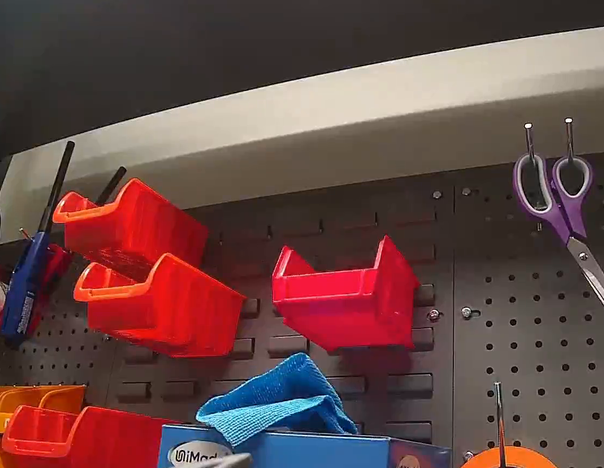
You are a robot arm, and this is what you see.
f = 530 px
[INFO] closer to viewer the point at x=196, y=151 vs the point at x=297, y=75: the point at x=297, y=75
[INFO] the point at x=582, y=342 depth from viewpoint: 465mm
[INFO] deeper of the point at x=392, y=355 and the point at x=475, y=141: the point at x=475, y=141
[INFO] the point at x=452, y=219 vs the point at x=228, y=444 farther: the point at x=452, y=219
